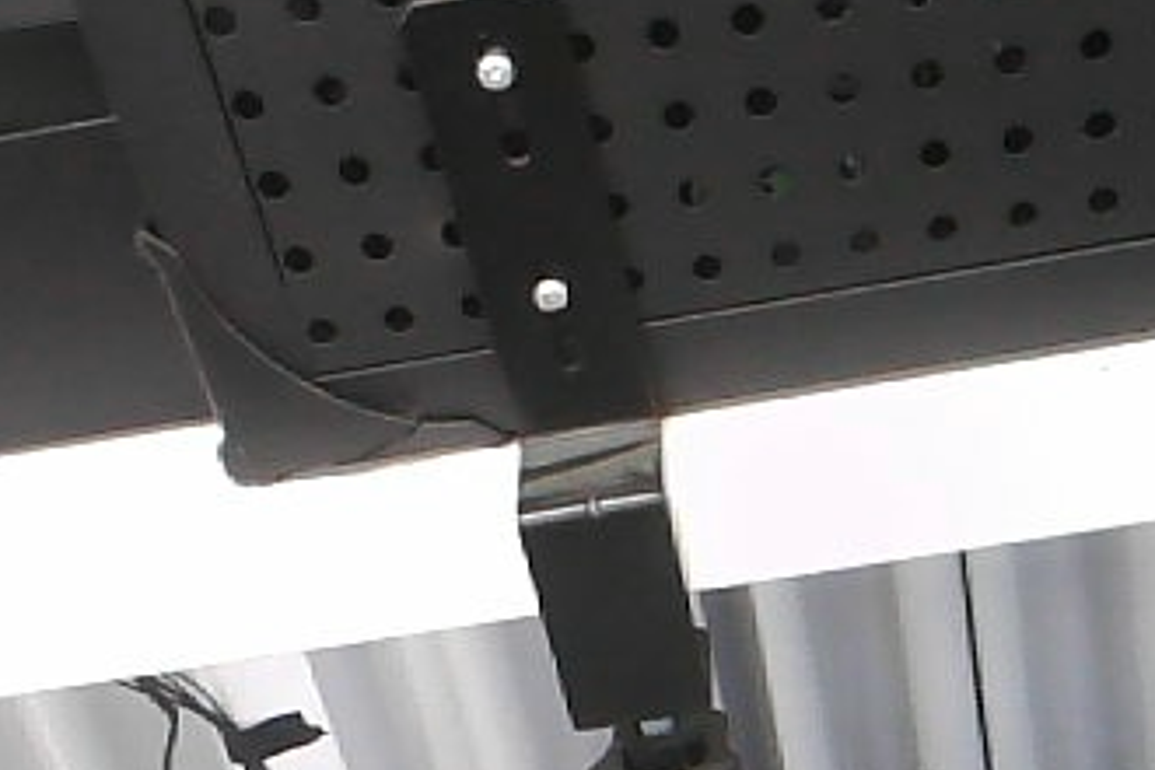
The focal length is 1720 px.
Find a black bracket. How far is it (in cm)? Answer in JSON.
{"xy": [491, 50], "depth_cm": 32.1}
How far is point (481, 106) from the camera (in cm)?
32.6
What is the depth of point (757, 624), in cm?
124.2
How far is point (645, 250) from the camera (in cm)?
34.6
